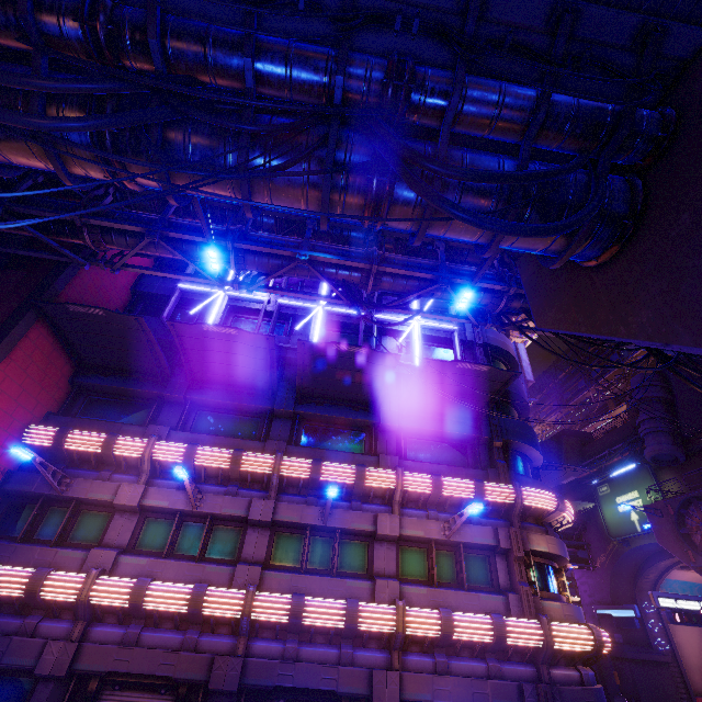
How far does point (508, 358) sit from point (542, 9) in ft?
59.4

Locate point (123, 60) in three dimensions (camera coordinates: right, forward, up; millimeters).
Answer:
(-3898, 6012, 4969)

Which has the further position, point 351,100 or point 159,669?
point 159,669

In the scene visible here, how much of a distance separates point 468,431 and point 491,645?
8003mm

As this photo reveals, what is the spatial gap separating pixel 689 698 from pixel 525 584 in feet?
122

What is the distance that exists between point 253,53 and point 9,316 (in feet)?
43.8

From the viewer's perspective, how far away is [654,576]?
117 feet

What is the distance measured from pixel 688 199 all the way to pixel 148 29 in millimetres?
9127

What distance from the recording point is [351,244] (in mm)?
14797

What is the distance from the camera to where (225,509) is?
1356 cm

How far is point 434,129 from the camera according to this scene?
718 cm

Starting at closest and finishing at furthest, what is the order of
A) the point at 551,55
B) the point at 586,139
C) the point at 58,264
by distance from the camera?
1. the point at 551,55
2. the point at 586,139
3. the point at 58,264

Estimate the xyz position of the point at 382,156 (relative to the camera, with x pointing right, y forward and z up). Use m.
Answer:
(0.55, 6.14, 3.41)

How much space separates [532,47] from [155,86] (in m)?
6.43

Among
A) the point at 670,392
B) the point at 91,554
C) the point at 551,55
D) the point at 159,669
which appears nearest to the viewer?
the point at 551,55

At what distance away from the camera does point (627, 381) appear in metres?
55.4

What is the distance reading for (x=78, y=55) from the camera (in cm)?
603

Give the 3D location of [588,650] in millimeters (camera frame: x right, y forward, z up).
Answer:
(8462, 12508, -10690)

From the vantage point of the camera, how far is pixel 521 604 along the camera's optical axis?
42.2 ft

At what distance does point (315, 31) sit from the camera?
20.4 ft

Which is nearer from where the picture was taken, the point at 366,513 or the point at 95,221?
the point at 95,221

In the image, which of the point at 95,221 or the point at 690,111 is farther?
the point at 95,221

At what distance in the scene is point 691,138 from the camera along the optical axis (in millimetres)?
5859
